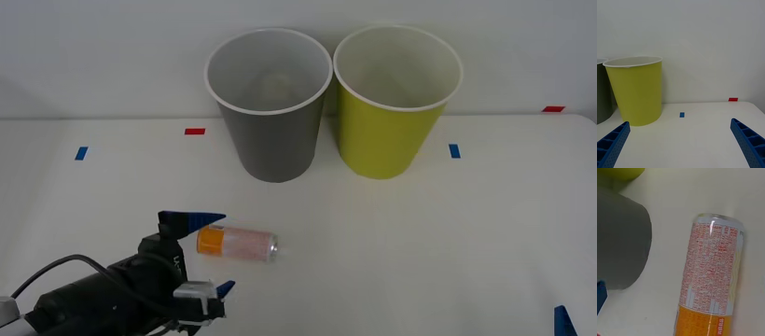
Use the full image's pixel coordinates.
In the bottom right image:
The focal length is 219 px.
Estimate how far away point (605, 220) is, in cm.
29.0
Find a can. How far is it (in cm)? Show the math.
Pixel: (707, 291)
Edges: (681, 287), (735, 296)
Size in pixels = sqrt((735 - 681)^2 + (296 - 287)^2) = 55 px
Real size: about 5.0 cm
Depth = focal length * real size / size in pixels = 219 * 5.0 / 55 = 19.9 cm
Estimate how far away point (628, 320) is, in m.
0.340
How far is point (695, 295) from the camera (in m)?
0.190
